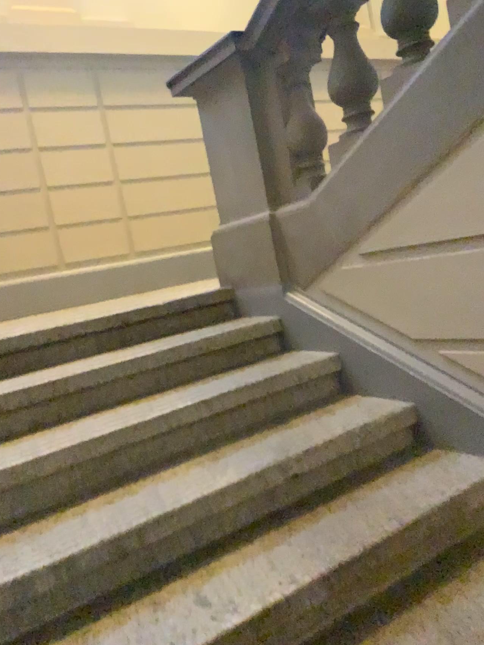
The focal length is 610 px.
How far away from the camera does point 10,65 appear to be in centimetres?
455

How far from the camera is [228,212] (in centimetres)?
275

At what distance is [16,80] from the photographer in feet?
15.0

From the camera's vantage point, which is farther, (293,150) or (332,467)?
(293,150)

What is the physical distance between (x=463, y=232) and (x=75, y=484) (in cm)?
134

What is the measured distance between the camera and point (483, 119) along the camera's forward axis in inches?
65.1

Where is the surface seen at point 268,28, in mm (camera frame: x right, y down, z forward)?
(99, -1122, 2308)

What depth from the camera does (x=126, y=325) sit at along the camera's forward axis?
8.46 ft

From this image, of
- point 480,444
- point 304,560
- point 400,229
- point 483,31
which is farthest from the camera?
point 400,229

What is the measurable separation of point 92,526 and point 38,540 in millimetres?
127

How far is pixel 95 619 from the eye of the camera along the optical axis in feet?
4.48

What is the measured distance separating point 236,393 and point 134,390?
401mm

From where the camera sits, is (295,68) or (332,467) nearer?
(332,467)

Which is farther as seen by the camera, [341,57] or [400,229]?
[341,57]

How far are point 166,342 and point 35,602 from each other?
1.17 m

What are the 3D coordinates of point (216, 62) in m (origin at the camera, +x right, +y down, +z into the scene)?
(-0.10, -1.08, 2.51)

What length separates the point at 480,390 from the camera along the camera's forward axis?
1.84 m

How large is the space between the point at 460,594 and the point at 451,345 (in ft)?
2.47

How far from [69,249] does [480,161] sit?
12.3 feet

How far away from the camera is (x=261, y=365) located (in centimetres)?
230

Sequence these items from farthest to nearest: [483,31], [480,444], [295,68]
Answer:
1. [295,68]
2. [480,444]
3. [483,31]

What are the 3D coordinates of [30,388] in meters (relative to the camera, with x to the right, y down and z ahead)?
(-0.71, 0.22, 2.02)

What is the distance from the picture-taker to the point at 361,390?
2228 millimetres
